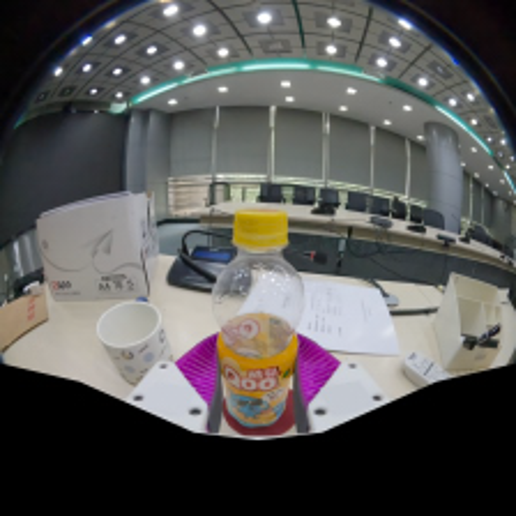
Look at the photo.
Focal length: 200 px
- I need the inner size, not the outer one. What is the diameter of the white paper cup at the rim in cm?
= 8.8
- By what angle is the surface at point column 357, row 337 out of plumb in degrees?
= 88
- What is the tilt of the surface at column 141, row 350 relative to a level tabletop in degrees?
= 89
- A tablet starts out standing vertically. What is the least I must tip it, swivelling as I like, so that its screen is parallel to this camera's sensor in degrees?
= 21
